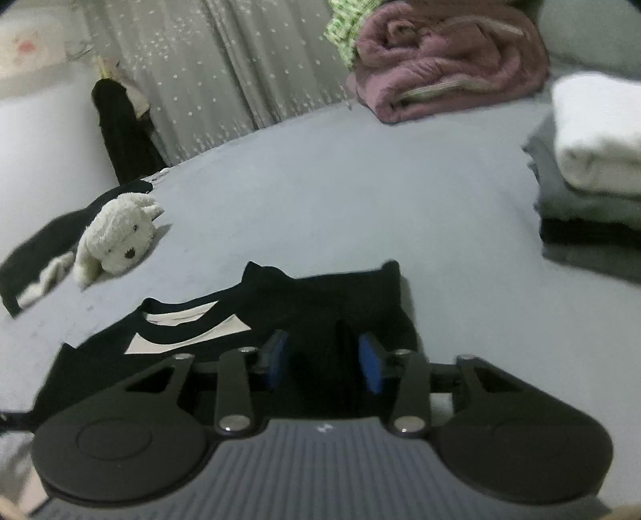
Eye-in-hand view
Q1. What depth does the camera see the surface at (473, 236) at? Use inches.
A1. 8.9 in

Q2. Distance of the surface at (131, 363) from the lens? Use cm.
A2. 19.8 cm

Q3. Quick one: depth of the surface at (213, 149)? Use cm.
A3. 115.2 cm

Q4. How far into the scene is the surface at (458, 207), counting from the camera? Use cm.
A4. 26.4 cm

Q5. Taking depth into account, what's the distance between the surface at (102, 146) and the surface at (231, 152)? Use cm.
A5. 170.5 cm

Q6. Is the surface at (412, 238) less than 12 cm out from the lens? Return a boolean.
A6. False

